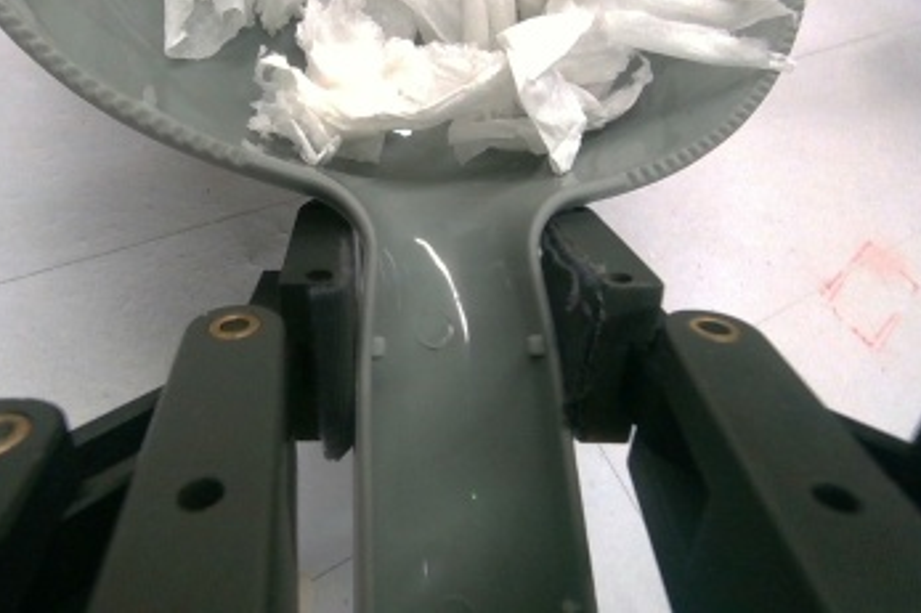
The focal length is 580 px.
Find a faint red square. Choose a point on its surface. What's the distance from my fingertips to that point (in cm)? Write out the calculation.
Where the fingertips would meet: pixel (429, 269), depth ≈ 10.8 cm
Faint red square: pixel (869, 287), depth ≈ 20.7 cm
Forward = object depth - fingertip depth = 20.7 - 10.8 = 9.9 cm
Right of the fingertips ≈ 16.4 cm
Down from the fingertips ≈ 0.2 cm
Distance = √(forward² + right² + down²) = √(9.9² + 16.4² + 0.2²) = 19.2 cm
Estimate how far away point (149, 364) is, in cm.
13.6
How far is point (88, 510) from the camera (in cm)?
6.0
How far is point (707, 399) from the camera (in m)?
0.07
